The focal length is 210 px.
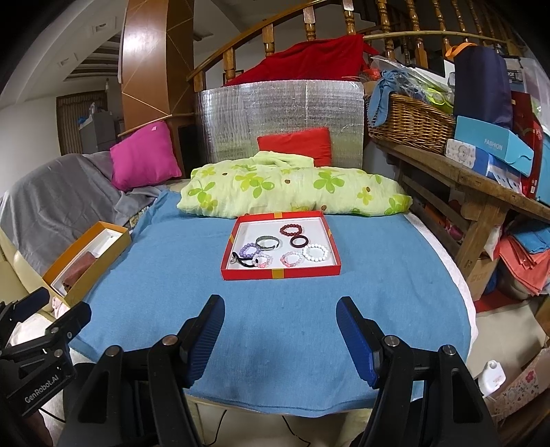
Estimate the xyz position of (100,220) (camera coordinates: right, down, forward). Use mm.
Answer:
(-780, -94, 675)

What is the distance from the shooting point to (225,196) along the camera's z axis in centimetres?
69.7

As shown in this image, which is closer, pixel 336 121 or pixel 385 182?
pixel 385 182

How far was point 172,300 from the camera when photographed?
42.3cm

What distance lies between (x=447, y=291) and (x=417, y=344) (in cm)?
17.8

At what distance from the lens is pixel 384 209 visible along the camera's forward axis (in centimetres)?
66.8

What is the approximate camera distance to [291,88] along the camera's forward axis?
0.957 m

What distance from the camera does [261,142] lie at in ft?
3.747

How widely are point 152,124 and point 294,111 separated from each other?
809 millimetres

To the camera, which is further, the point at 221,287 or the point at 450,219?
the point at 450,219

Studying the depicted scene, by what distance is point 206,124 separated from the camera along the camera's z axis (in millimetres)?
1122

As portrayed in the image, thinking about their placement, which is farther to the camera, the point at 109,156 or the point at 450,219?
the point at 109,156

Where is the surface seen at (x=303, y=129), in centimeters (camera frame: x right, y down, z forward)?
(14.3, -66.2, 110.5)

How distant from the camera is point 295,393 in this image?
293 mm

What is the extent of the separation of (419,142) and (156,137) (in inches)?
48.83

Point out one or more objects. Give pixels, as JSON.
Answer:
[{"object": "red bead bracelet", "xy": [292, 229]}, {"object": "black hair tie", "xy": [244, 262]}, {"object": "white bead bracelet", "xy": [315, 253]}]

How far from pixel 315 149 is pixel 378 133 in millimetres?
382

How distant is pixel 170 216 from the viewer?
0.780m
